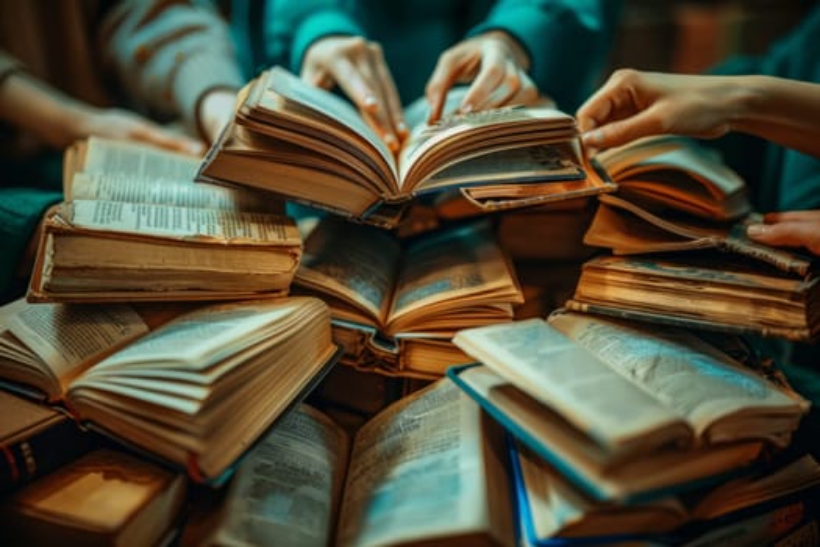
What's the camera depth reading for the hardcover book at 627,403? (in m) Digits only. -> 0.445
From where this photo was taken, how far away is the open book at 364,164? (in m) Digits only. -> 0.554
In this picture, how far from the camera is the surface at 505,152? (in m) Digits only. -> 0.584
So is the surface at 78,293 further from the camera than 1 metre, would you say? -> no
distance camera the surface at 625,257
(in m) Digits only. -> 0.578
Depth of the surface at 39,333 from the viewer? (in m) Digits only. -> 0.518
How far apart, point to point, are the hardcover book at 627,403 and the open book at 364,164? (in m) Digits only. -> 0.235
